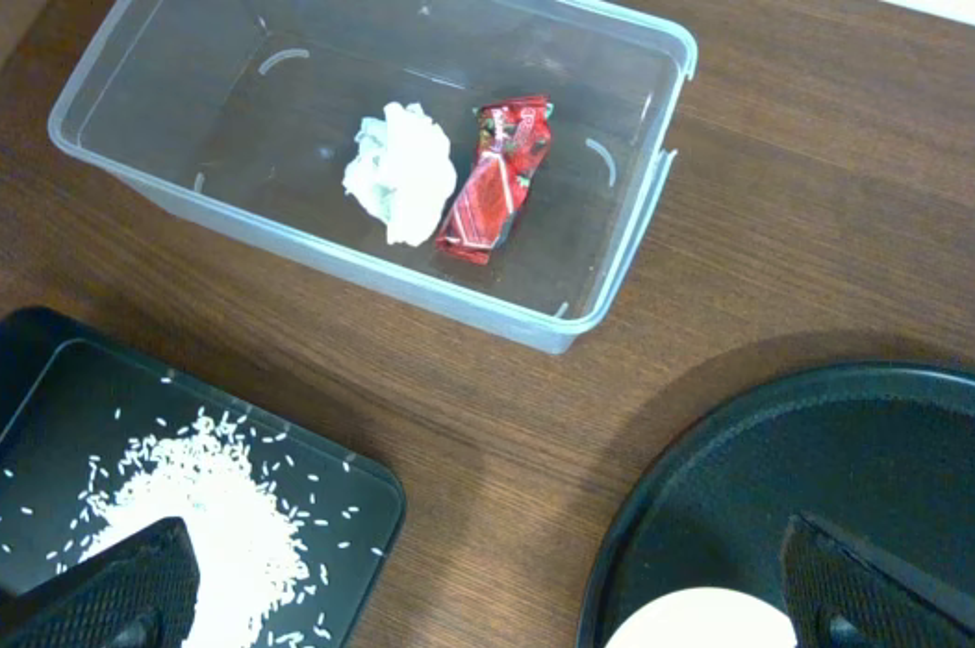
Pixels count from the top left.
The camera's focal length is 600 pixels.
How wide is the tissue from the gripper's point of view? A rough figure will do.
about 7 centimeters
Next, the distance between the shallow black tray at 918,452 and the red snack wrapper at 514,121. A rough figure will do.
about 32 centimeters
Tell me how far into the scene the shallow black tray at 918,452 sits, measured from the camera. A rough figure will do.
about 35 centimeters
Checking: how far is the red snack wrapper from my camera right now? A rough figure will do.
about 39 centimeters
